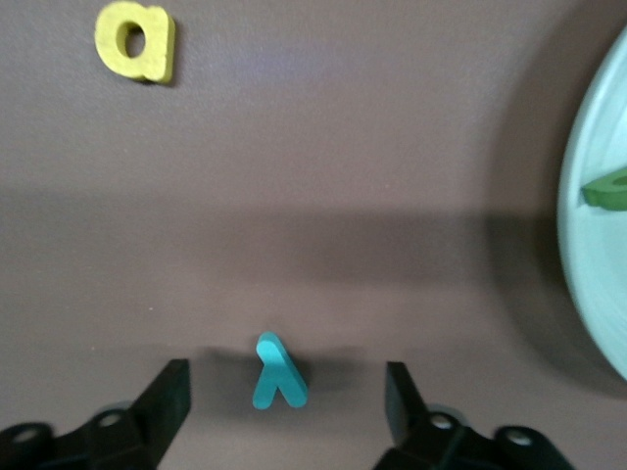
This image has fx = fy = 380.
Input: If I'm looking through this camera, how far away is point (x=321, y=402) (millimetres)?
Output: It's 172mm away.
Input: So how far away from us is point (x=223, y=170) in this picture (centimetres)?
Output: Roughly 14.9cm from the viewpoint.
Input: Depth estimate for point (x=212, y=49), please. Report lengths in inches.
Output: Depth: 5.5in.
